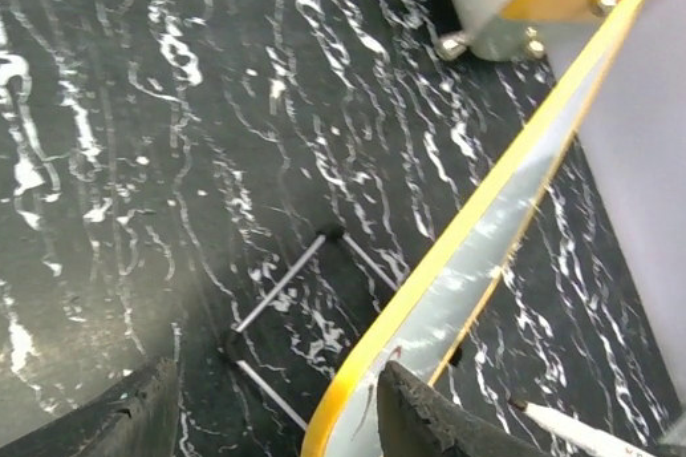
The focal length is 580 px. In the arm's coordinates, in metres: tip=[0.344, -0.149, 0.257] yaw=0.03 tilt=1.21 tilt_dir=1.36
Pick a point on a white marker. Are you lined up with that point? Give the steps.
White marker: at (601, 444)
Going straight down, the gripper lands at: (65, 418)
Gap right in the picture ≈ 0.135 m
Gap up in the picture ≈ -0.018 m
Picture right, in the arm's axes = (cos(yaw), sin(yaw)) = (cos(0.03), sin(0.03)) = (1.000, 0.030)
Picture up, in the arm's axes = (-sin(yaw), cos(yaw)) = (-0.030, 1.000)
Move = gap right · picture right + gap up · picture up = 0.135 · (1.000, 0.030) + (-0.018) · (-0.030, 1.000) = (0.136, -0.014) m
New position = tip + move = (0.344, -0.149) + (0.136, -0.014) = (0.480, -0.163) m
Length of the move = √(0.136² + (-0.014)²) = 0.137 m
Lined up (within 0.02 m)? 0.137 ≥ 0.02, so no
